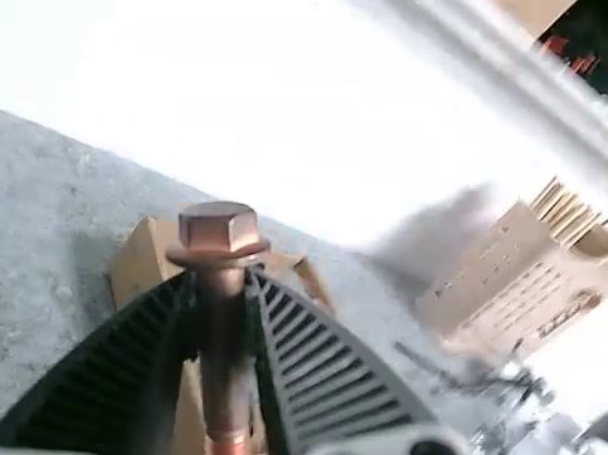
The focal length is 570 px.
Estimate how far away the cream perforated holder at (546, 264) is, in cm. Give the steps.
True size: about 19.5 cm
Edge pixels: (456, 350), (598, 216)
Size in pixels = sqrt((598 - 456)^2 + (350 - 216)^2) = 195 px
Depth = focal length * true size / size in pixels = 570 * 19.5 / 195 = 57.0 cm
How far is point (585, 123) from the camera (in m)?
0.560
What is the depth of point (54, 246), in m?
0.364
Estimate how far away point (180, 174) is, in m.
0.519
